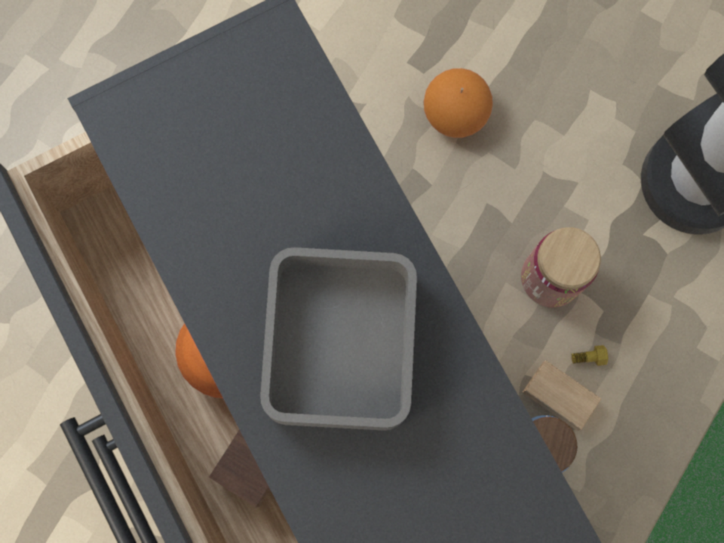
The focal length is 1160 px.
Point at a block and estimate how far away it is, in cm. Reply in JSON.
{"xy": [562, 395], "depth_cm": 120.8}
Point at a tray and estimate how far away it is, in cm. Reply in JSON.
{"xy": [338, 338], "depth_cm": 69.4}
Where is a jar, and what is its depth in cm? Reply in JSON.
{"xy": [561, 267], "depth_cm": 114.5}
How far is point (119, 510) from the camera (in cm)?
74.1
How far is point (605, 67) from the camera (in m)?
1.305
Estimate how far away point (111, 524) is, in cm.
73.7
